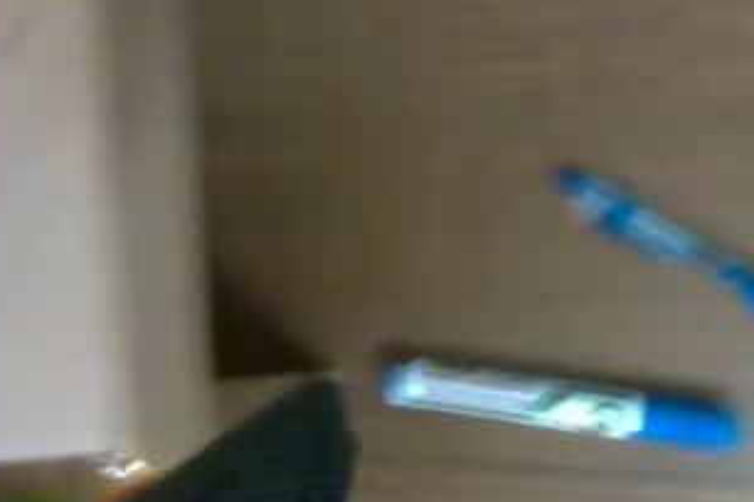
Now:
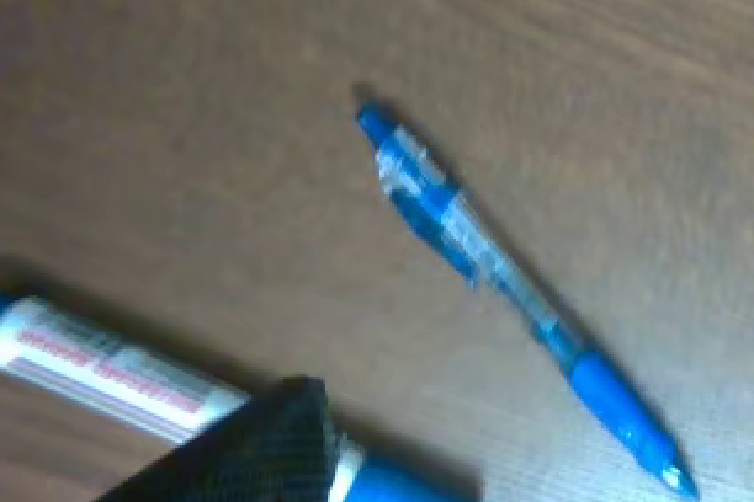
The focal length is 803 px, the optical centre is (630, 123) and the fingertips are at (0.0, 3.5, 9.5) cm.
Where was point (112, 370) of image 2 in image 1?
[475, 383]
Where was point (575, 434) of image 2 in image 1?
out of view
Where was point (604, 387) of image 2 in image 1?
out of view
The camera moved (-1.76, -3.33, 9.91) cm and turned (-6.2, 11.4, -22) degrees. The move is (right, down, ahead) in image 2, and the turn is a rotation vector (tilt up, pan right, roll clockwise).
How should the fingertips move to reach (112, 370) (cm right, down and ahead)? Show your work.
In image 1: (475, 383)
Lens distortion: small
With the camera's turn undone = (475, 383) rotated by (6.2, -11.4, 22) degrees = (234, 196)
Disparity in y = 196 - 370 = -174 px
Pixels from centre = 196 - 123 = 73 px
Depth = (focal length · move down - pixels from centre · move ahead) / disparity = (803 · (-3.33) - 73 · 9.91) / (-174) = (-2673.99 - 723.43) / (-174) = -3397.42 / (-174) = 19.5 cm
Right of the camera ≈ -12.8 cm
Down from the camera ≈ 6.1 cm
Offset = (right, down, depth) - fingertips = (-12.8, 6.1, 19.5) - (0.0, 3.5, 9.5) = (-12.8, 2.6, 10.0) cm
Is that point where the fingertips would close? no
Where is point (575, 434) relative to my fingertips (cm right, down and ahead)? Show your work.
In image 1: out of view, so can't triangulate
Estimated depth ≈ 22.9 cm
Right of the camera = (x - centre x) · depth / focal length = (575 - 630) · 22.9 / 803 = -1.6 cm
Down from the camera = (y - centre y) · depth / focal length = (434 - 123) · 22.9 / 803 = 8.9 cm
Offset = (right, down, depth) - fingertips = (-1.6, 8.9, 22.9) - (0.0, 3.5, 9.5) = (-1.6, 5.4, 13.4) cm
Is that point where the fingertips would close? no
